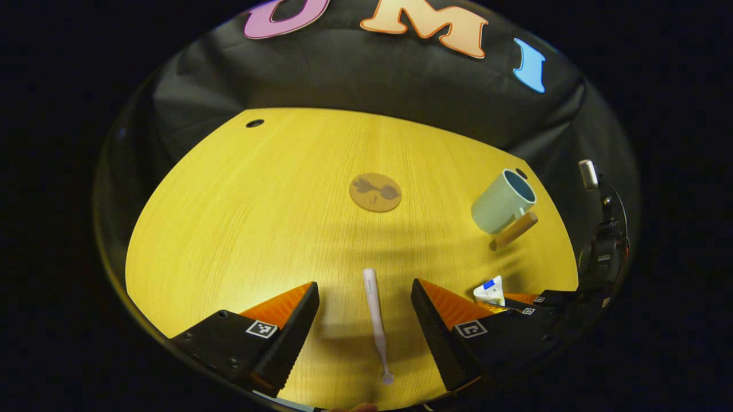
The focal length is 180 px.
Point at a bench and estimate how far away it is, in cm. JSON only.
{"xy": [240, 217], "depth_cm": 21.8}
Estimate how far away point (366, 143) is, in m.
0.389
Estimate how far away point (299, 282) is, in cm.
18.4
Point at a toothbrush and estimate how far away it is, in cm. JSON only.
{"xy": [374, 321], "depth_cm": 16.5}
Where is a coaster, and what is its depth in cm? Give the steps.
Pixel: (374, 193)
Edge pixels: (349, 192), (401, 192)
Apparent span = 401 - 349 = 52 px
Real span ≈ 8.6 cm
Depth = focal length * real span / apparent span = 180 * 8.6 / 52 = 29.8 cm
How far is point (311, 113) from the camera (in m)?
0.446
